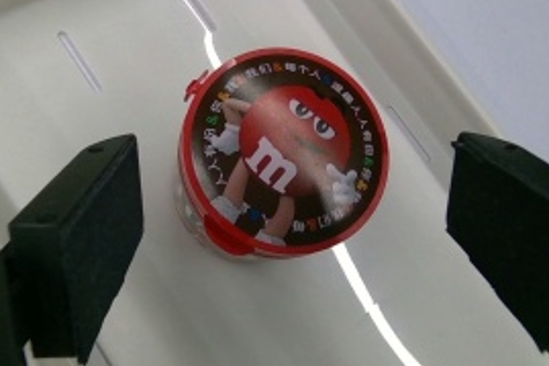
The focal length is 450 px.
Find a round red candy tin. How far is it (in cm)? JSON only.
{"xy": [284, 158], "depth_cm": 12.9}
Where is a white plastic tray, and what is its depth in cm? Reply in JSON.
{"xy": [23, 52], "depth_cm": 20.0}
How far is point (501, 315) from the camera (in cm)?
21.7
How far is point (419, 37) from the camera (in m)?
0.207
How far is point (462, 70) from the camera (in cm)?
25.7
